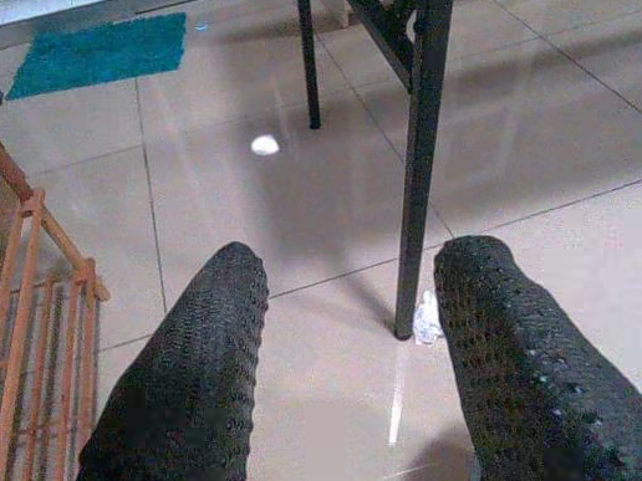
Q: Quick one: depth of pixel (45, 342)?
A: ~33.1 inches
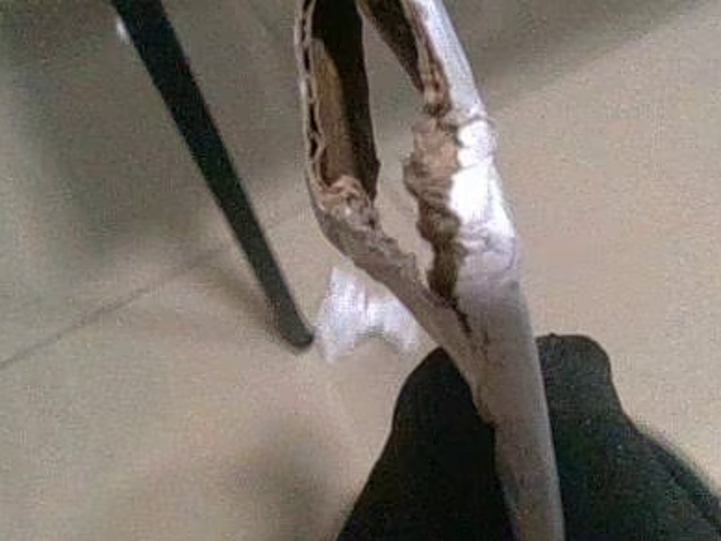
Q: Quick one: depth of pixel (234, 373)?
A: ~30.2 inches
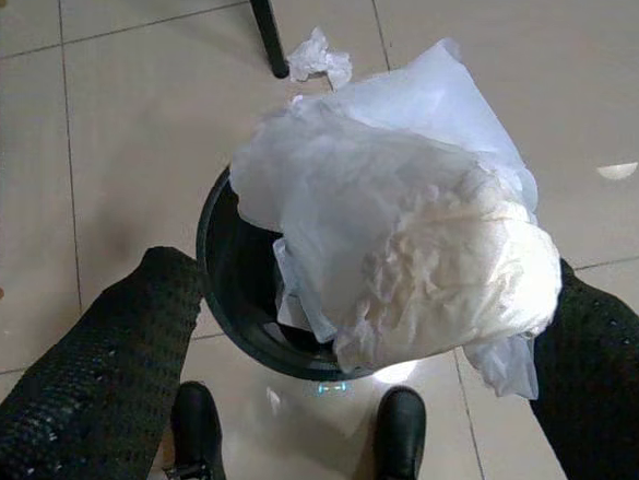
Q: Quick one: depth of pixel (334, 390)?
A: ~24.2 inches
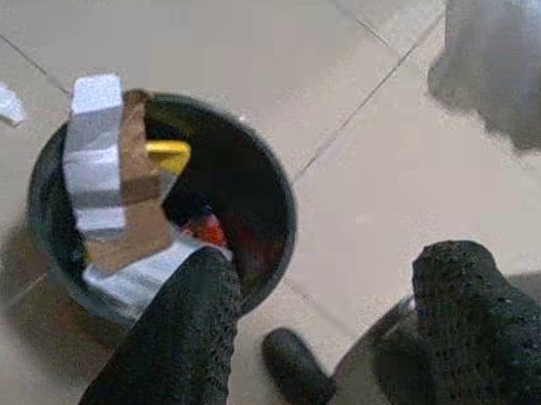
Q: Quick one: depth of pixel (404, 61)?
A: ~41.0 inches
